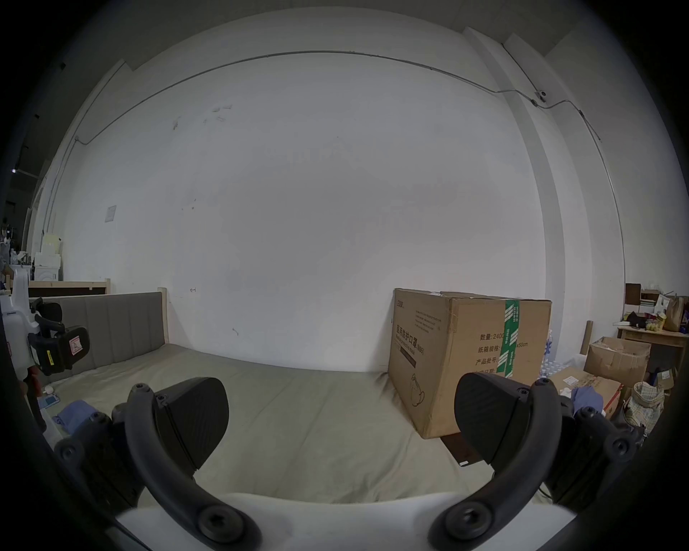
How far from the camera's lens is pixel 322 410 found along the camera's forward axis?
688 mm

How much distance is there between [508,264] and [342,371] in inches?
53.16

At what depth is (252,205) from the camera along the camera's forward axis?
111.3cm

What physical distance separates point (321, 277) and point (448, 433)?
37.56 inches

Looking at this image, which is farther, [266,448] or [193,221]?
[193,221]

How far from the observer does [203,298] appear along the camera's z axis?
108.9 cm

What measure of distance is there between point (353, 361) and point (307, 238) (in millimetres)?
753

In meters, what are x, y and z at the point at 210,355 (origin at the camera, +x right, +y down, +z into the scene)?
(-0.834, 0.496, 1.033)

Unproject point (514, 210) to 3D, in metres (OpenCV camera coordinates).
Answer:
(1.310, -0.504, 1.160)

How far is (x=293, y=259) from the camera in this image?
44.02 inches

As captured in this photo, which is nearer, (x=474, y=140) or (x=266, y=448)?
(x=266, y=448)

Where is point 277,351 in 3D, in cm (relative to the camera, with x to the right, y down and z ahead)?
(-39.1, 43.9, 109.9)

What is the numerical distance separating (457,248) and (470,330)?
0.78 meters

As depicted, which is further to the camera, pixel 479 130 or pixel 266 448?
pixel 479 130

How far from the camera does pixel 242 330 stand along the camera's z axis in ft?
3.59

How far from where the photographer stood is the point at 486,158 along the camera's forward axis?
115.7 centimetres

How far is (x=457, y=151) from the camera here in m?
1.15

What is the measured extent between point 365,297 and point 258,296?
1.995 ft

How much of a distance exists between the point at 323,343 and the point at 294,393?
360mm

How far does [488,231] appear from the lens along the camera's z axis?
1155 mm

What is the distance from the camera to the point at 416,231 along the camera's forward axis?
1.14m
